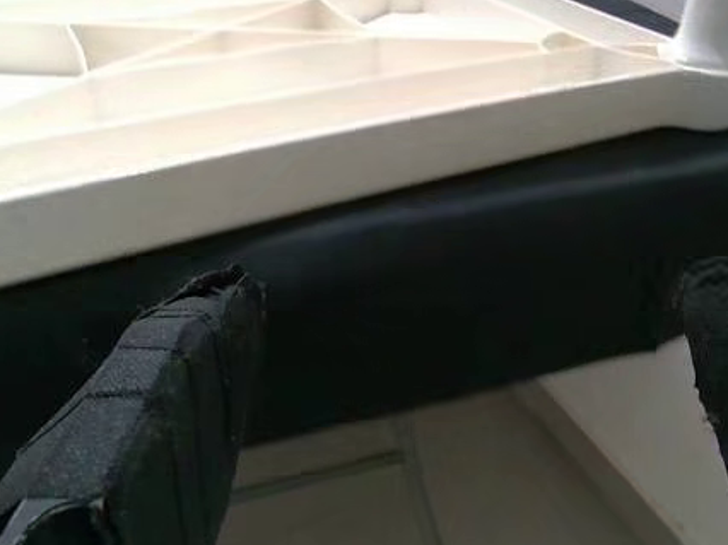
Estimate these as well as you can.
the surface at (x=158, y=537) depth value: 7.2 centimetres.
the surface at (x=310, y=19) depth value: 40.9 centimetres.
the surface at (x=409, y=164) depth value: 26.4 centimetres.
the surface at (x=192, y=445) depth value: 7.9 centimetres.
the surface at (x=607, y=168) depth value: 28.5 centimetres.
the surface at (x=234, y=299) depth value: 9.6 centimetres.
the surface at (x=205, y=323) depth from viewpoint: 8.7 centimetres.
